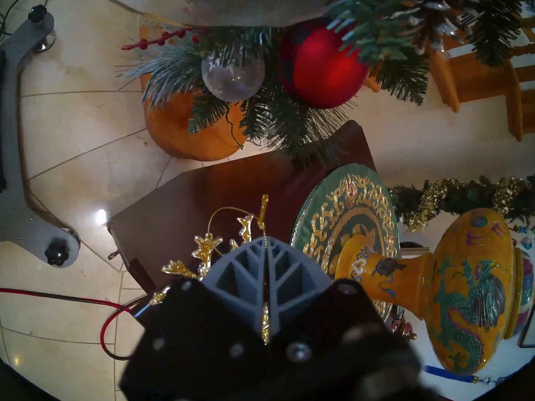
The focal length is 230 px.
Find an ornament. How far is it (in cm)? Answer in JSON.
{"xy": [231, 83], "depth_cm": 26.2}
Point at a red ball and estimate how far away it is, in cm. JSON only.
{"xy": [316, 72], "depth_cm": 17.0}
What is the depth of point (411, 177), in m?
0.89
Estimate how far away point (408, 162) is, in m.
0.86
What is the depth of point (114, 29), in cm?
68.3
